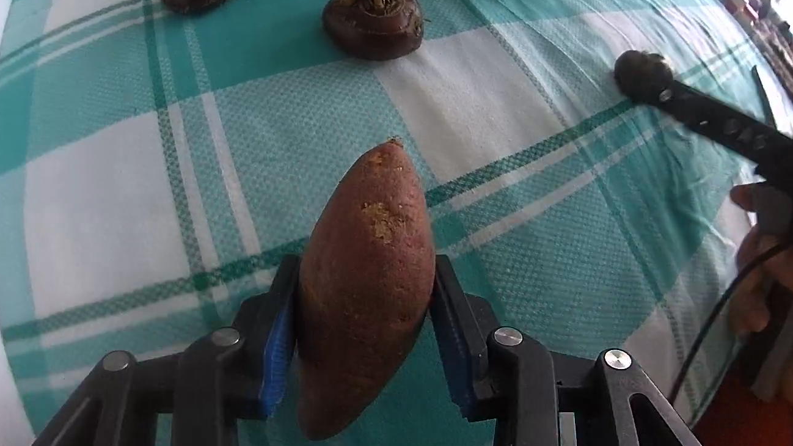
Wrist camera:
1. Would the centre of the photo get closer to the teal checked cloth seen at (162, 153) if the teal checked cloth seen at (162, 153) were nudged slightly leftward? Format: JSON
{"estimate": "no"}
2. If the goal is to get the teal checked cloth seen at (162, 153) farther from the photo's vertical midline, should I tap its left or right side? Format: JSON
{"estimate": "right"}
